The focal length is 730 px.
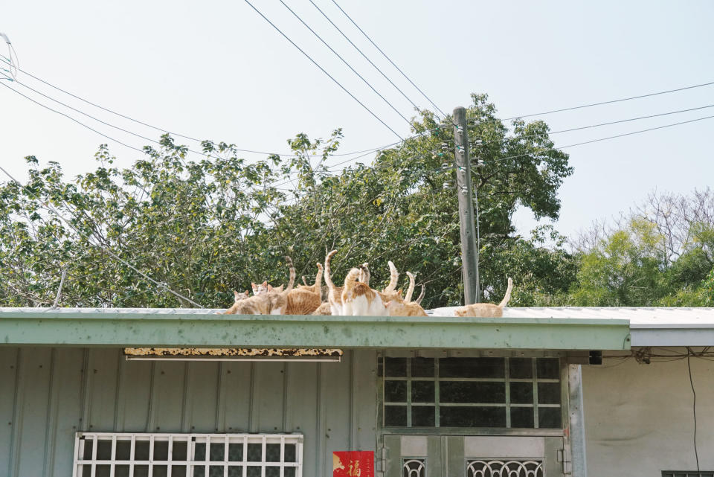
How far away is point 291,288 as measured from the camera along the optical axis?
5.75 meters

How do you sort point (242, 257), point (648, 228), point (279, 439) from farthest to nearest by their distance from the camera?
point (648, 228)
point (242, 257)
point (279, 439)

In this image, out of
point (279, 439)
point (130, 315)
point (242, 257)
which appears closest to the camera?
point (130, 315)

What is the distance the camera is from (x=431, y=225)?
59.9 ft

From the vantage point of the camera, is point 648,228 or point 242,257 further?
point 648,228

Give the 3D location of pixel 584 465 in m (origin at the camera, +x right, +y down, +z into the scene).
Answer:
(1.69, 1.68, 5.41)

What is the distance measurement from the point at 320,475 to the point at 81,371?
6.42 ft

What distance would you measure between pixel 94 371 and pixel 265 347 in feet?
5.50

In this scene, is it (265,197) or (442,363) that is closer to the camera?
(442,363)

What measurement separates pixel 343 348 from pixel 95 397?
1.99 meters

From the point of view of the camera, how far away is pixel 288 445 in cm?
546

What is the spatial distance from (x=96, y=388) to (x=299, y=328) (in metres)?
1.93

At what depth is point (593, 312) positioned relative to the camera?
697 cm

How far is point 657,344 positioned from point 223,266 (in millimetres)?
10811

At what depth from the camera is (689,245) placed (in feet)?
84.1

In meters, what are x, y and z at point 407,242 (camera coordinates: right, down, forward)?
(1.07, 0.09, 15.48)

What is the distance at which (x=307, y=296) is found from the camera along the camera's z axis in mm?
5629

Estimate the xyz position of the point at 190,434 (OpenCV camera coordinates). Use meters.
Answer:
(-1.24, 1.46, 5.43)

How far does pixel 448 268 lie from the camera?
17078mm

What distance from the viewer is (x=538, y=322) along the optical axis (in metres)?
4.55

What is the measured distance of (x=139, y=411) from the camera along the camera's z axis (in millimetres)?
5473

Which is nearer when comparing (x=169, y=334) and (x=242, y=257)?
(x=169, y=334)

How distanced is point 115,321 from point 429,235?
1236 cm
